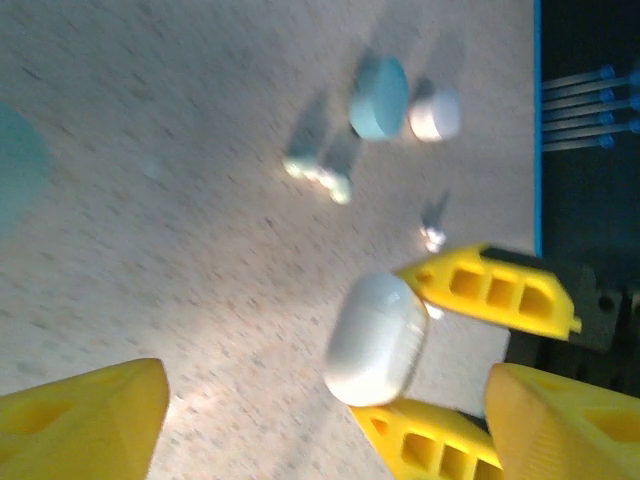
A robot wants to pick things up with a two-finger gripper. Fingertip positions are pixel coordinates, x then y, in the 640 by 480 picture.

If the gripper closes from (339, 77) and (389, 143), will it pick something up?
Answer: Yes

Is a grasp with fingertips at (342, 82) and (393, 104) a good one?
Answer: Yes

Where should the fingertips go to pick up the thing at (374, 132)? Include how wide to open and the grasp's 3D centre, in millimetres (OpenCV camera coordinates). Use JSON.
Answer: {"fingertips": [[360, 42], [377, 159]], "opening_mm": 83, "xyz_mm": [36, -100, 285]}

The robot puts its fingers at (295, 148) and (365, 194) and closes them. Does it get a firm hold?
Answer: No

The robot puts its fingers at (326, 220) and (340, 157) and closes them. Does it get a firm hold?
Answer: Yes

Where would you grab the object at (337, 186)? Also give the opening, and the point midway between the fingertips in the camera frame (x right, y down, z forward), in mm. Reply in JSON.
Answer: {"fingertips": [[259, 151], [355, 194]], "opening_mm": 89, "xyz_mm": [-4, -40, 248]}

